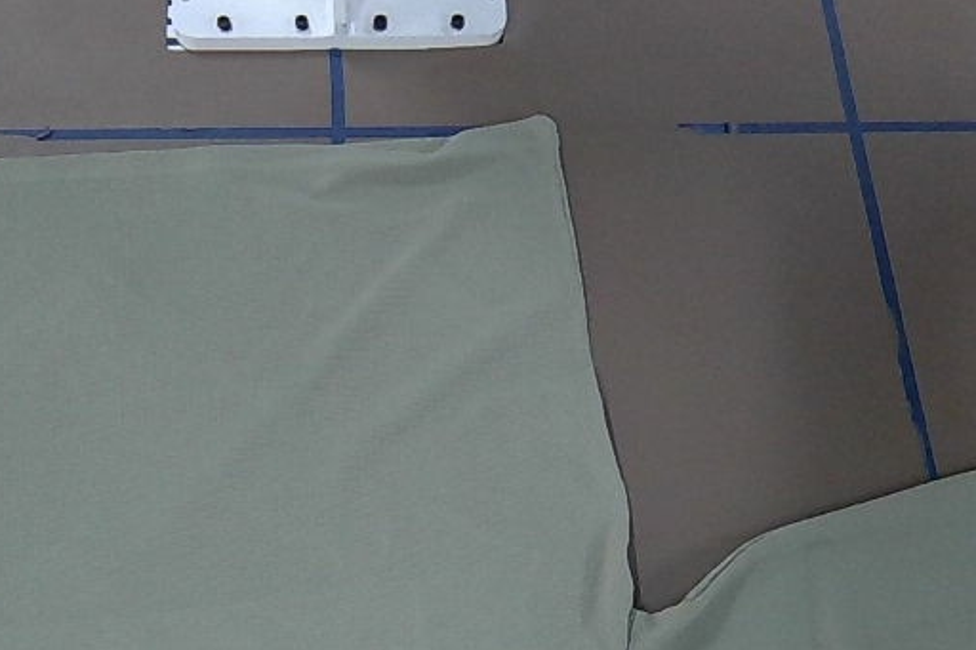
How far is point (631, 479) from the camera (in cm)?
88.5
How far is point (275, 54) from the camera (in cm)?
102.1
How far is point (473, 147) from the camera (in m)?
0.98
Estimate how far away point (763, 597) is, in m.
0.85
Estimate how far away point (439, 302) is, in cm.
93.4
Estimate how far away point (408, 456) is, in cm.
88.3
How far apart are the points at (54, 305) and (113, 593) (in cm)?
22.0
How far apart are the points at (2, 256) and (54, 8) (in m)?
0.23
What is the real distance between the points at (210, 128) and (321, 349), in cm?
21.8
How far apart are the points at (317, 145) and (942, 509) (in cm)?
51.7
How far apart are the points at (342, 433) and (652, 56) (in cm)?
41.4
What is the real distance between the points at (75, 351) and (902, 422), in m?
0.58
